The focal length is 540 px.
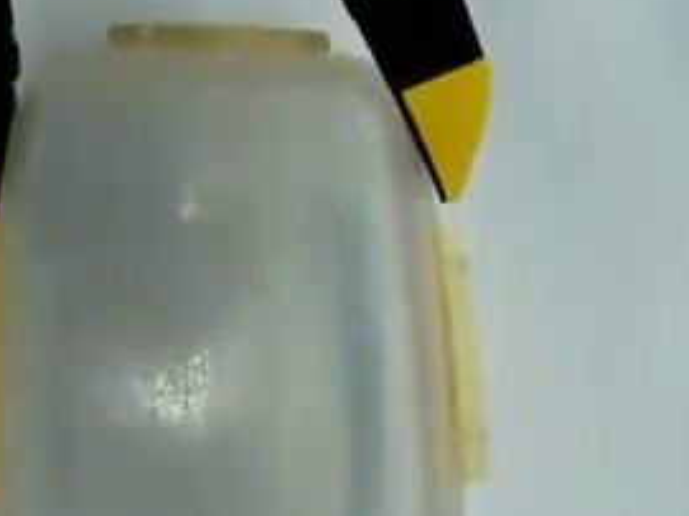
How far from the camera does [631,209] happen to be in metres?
0.27

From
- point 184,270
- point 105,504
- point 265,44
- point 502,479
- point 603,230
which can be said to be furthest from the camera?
point 603,230

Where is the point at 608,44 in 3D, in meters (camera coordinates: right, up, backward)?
(0.196, 0.153, -0.332)

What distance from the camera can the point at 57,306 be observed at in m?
0.13

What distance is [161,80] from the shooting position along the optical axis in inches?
6.18

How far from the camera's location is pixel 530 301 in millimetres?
225

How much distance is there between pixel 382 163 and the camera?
0.560 feet

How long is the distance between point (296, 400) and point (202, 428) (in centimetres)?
2.6

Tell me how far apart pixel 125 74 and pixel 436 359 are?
0.13 m

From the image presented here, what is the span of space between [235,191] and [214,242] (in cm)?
1.7

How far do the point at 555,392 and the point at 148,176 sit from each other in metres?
0.18

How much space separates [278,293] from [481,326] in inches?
3.93

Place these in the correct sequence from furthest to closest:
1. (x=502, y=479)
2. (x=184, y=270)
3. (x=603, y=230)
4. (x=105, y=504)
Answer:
(x=603, y=230)
(x=502, y=479)
(x=184, y=270)
(x=105, y=504)

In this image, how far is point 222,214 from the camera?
0.501ft

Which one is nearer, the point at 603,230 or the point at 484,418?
the point at 484,418

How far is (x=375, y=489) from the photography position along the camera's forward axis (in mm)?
134

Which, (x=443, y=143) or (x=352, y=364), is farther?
(x=352, y=364)

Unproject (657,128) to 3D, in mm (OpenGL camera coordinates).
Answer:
(215, 90, -312)

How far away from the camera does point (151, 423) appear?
0.13 meters

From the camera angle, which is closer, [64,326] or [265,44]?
[64,326]

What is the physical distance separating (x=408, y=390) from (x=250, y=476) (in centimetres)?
5.0

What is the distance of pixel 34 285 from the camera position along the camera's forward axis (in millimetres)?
125

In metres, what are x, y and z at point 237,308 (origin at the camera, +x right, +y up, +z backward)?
(-0.029, -0.014, -0.145)
